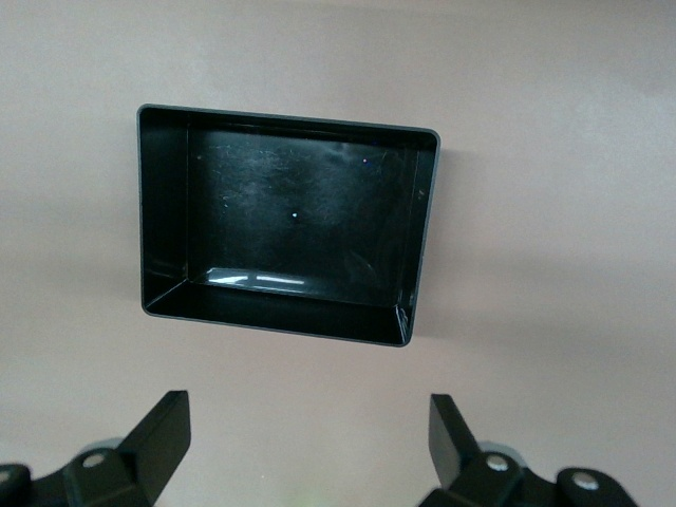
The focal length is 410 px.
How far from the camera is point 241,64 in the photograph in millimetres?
500

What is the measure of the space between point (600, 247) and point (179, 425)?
21.44 inches

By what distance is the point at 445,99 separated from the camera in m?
0.491

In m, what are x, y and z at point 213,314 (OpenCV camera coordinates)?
(-0.153, 0.071, 0.492)

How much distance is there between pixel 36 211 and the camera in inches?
22.32

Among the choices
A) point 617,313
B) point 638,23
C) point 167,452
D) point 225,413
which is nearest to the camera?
point 167,452

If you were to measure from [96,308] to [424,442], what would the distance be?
1.715 ft

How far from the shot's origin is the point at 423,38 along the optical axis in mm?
477

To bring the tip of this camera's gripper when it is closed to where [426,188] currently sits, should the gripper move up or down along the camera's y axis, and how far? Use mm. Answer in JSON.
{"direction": "up", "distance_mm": 135}

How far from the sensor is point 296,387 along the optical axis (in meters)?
0.601

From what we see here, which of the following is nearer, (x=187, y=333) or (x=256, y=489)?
(x=187, y=333)

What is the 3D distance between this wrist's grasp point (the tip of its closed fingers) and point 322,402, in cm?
46.8

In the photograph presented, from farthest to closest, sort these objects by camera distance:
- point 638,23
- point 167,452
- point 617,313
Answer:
point 617,313
point 638,23
point 167,452

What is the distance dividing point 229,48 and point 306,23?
99mm

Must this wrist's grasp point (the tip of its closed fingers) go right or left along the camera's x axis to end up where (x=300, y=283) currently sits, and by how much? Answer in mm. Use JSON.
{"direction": "left", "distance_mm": 44}

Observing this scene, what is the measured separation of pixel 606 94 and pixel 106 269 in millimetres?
690

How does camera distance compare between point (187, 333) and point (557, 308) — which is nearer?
point (557, 308)

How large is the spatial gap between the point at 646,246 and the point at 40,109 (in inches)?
31.64

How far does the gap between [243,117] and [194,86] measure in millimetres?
121

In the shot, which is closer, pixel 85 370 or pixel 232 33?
pixel 232 33

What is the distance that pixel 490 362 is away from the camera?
567mm

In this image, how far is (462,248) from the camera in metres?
0.533

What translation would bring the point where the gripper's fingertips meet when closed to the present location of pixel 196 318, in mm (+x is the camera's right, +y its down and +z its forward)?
(-158, 15, 315)

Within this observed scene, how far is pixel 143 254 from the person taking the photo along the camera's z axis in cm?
47.2

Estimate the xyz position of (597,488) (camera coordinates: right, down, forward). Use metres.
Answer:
(0.058, 0.053, 0.092)

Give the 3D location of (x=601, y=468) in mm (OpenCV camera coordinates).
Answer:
(382, 312, 592)

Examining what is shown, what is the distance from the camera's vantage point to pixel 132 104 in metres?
0.523
